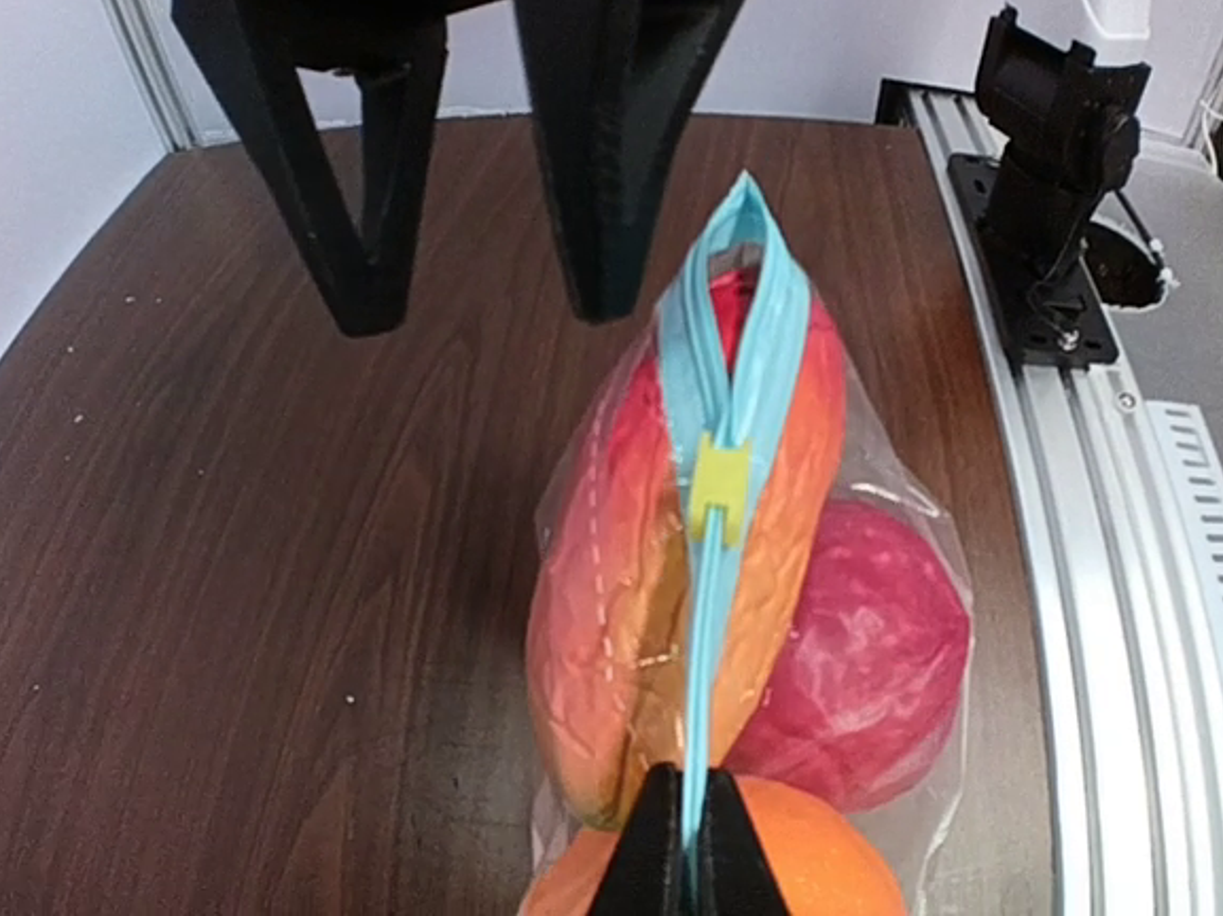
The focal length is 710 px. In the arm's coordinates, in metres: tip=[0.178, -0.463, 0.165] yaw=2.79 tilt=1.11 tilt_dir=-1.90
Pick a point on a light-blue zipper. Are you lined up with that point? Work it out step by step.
Light-blue zipper: at (728, 423)
Where the gripper would land if it went straight down: (706, 867)
Offset right in the image: about 0.006 m
Offset up in the image: about 0.052 m
Image right, in the arm's axes = (cos(yaw), sin(yaw)) = (cos(2.79), sin(2.79)) = (-0.939, 0.344)
Image up, in the arm's axes = (-sin(yaw), cos(yaw)) = (-0.344, -0.939)
Move = offset right * image right + offset up * image up = 0.006 * (-0.939, 0.344) + 0.052 * (-0.344, -0.939) = (-0.024, -0.047) m
Target = tip + move = (0.178, -0.463) + (-0.024, -0.047) = (0.154, -0.510) m
Length of the move = sqrt((-0.024)^2 + (-0.047)^2) = 0.053 m
Lined up (within 0.02 m)? 0.053 >= 0.02, so no
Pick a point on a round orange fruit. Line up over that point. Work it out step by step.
Round orange fruit: at (829, 872)
Where the gripper would land if it went straight down: (706, 867)
Offset right in the image: about 0.021 m
Offset up in the image: about -0.011 m
Image right, in the arm's axes = (cos(yaw), sin(yaw)) = (cos(2.79), sin(2.79)) = (-0.939, 0.344)
Image up, in the arm's axes = (-sin(yaw), cos(yaw)) = (-0.344, -0.939)
Move = offset right * image right + offset up * image up = 0.021 * (-0.939, 0.344) + (-0.011) * (-0.344, -0.939) = (-0.016, 0.018) m
Target = tip + move = (0.178, -0.463) + (-0.016, 0.018) = (0.162, -0.445) m
Length of the move = sqrt((-0.016)^2 + 0.018^2) = 0.024 m
Already lined up (within 0.02 m)? 0.024 >= 0.02, so no
